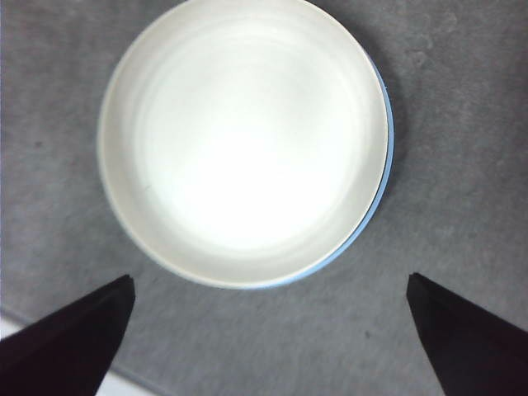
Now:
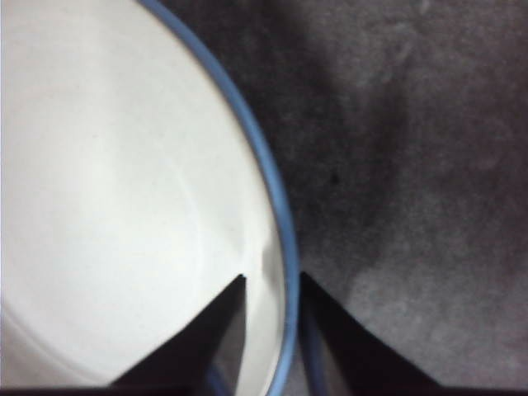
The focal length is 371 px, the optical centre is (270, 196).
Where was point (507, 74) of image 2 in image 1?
[461, 73]
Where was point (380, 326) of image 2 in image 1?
[405, 192]
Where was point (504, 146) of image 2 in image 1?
[461, 101]
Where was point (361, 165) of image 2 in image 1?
[400, 110]
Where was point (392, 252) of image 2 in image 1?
[412, 151]
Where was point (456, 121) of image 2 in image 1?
[442, 91]
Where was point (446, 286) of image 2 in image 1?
[438, 166]
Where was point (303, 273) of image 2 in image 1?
on the gripper
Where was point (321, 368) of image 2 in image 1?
on the gripper
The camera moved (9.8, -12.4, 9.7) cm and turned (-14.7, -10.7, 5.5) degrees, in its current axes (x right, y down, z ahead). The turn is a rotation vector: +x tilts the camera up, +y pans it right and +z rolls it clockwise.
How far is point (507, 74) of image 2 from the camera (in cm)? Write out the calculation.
Match in image 1: (461, 73)
Lens distortion: small
Without the rotation = (461, 73) rotated by (14.7, 10.7, -5.5) degrees = (577, -101)
Shift in y = -101 - 74 = -175 px
Pixels from centre = -101 - 196 = -297 px
Depth = (focal length · move down - pixels from centre · move ahead) / shift = (371 · (-12.4) - (-297) · 9.7) / (-175) = (-4600.4 - (-2880.9)) / (-175) = -1719.5 / (-175) = 9.8 cm
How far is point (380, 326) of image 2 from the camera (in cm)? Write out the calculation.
Match in image 1: (405, 192)
Lens distortion: small
Without the rotation = (405, 192) rotated by (14.7, 10.7, -5.5) degrees = (493, 70)
Shift in y = 70 - 326 = -256 px
Pixels from centre = 70 - 196 = -126 px
Depth = (focal length · move down - pixels from centre · move ahead) / shift = (371 · (-12.4) - (-126) · 9.7) / (-256) = (-4600.4 - (-1222.2)) / (-256) = -3378.2 / (-256) = 13.2 cm
